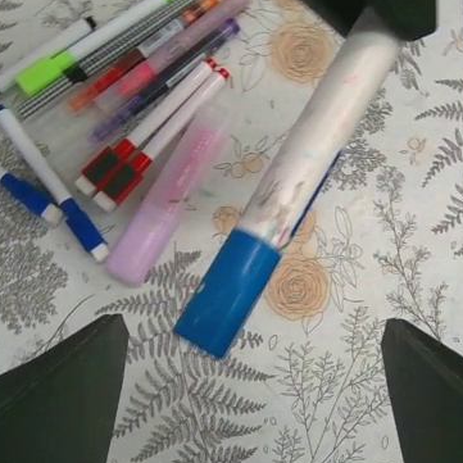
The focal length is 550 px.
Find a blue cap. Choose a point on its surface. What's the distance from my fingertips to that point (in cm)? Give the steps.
Where the fingertips would meet: at (256, 328), depth ≈ 14.9 cm
Blue cap: at (218, 309), depth ≈ 13.2 cm
Ahead = object depth - fingertip depth = 13.2 - 14.9 = -1.7 cm
Right of the fingertips ≈ -0.9 cm
Down from the fingertips ≈ -0.7 cm
Straight-line distance = √(ahead² + right² + down²) = √((-1.7)² + (-0.9)² + (-0.7)²) = 2.0 cm
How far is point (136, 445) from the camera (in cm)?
32.0
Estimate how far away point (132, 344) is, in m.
0.325
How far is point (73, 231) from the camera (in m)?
0.317
